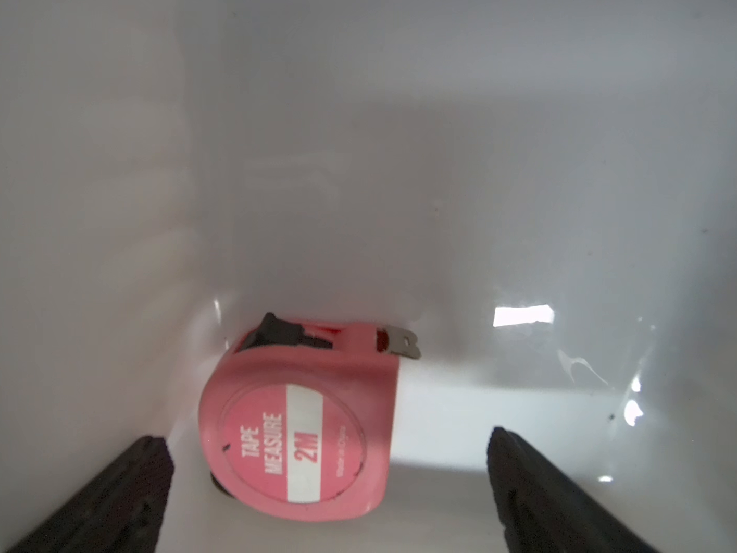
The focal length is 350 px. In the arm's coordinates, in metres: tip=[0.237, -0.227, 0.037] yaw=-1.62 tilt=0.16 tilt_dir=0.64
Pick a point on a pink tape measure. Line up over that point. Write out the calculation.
Pink tape measure: at (301, 389)
Spot straight below the gripper: (330, 443)
Gap right in the picture ≈ -0.009 m
Gap up in the picture ≈ 0.016 m
Picture right, in the arm's axes = (cos(yaw), sin(yaw)) = (cos(-1.62), sin(-1.62)) = (-0.049, -0.999)
Picture up, in the arm's axes = (-sin(yaw), cos(yaw)) = (0.999, -0.049)
Move = gap right × picture right + gap up × picture up = -0.009 × (-0.049, -0.999) + 0.016 × (0.999, -0.049) = (0.016, 0.008) m
Target = tip + move = (0.237, -0.227) + (0.016, 0.008) = (0.253, -0.219) m
Distance to move = √(0.016² + 0.008²) = 0.018 m
Lined up already (within 0.02 m)? 0.018 < 0.02, so yes
